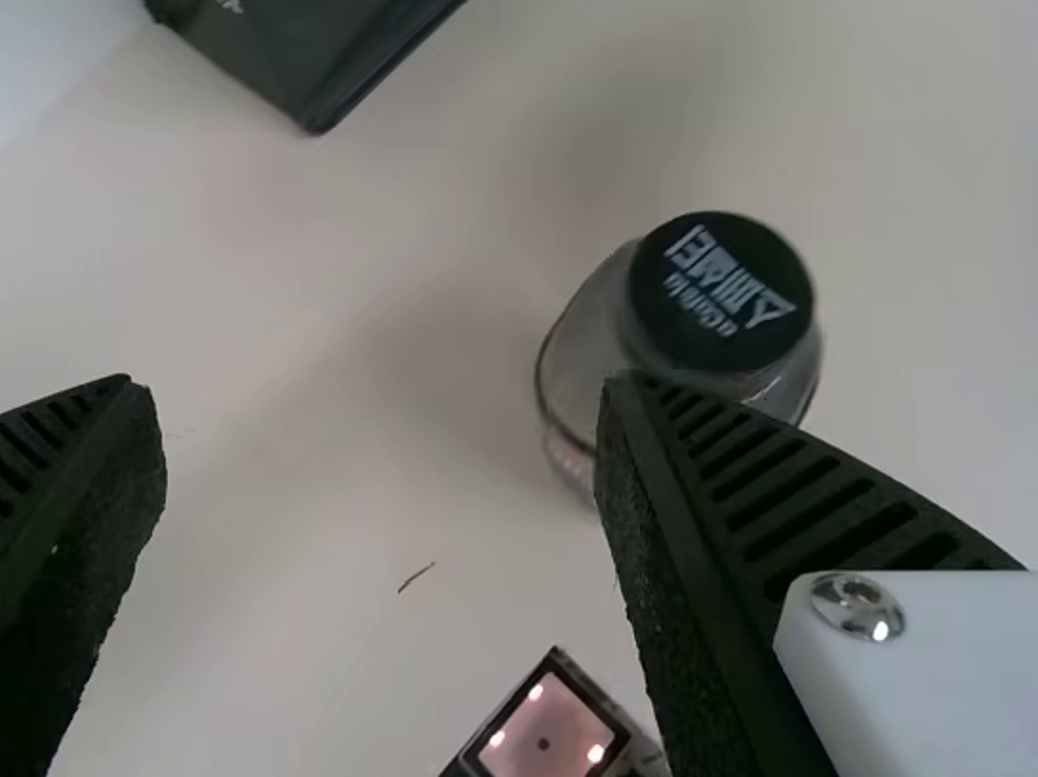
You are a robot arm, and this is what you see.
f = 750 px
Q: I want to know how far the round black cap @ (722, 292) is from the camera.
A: About 0.15 metres.
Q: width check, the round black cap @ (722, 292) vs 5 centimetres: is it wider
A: nope
